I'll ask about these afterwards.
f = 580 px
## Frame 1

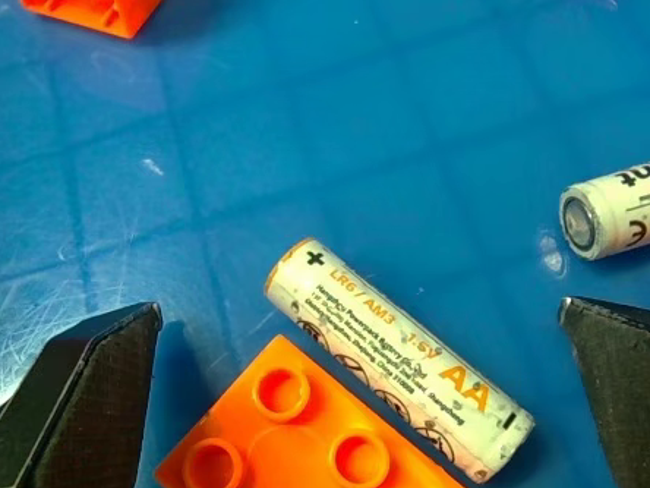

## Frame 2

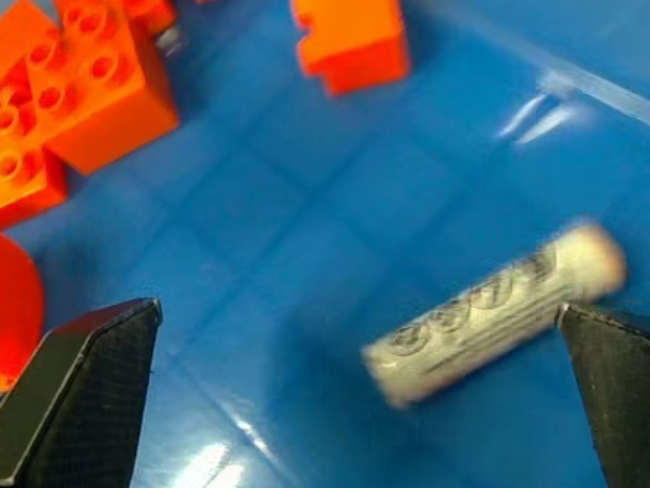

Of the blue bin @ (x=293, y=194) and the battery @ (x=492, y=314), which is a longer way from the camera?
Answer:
The blue bin.
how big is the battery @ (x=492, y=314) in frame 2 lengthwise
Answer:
Approx. 53 millimetres.
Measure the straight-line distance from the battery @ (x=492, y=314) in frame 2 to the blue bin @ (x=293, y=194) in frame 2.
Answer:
Approx. 53 millimetres.
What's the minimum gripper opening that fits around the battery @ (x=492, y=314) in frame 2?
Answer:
Approx. 14 millimetres.
